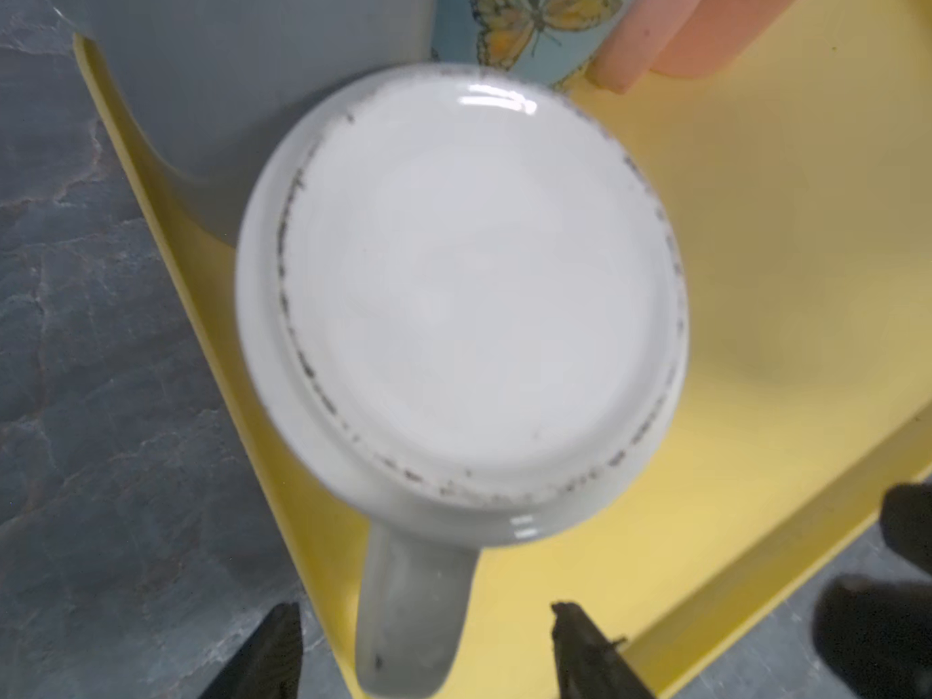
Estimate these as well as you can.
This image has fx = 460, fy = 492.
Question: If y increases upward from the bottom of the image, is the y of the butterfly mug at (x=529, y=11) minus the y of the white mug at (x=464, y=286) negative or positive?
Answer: Positive

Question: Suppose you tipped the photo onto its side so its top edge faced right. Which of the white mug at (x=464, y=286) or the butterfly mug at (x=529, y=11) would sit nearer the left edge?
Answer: The white mug

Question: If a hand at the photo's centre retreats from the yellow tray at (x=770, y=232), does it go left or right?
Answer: Left

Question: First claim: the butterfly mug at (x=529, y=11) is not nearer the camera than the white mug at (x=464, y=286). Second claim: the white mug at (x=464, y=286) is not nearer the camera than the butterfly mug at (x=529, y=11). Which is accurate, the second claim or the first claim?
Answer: The first claim

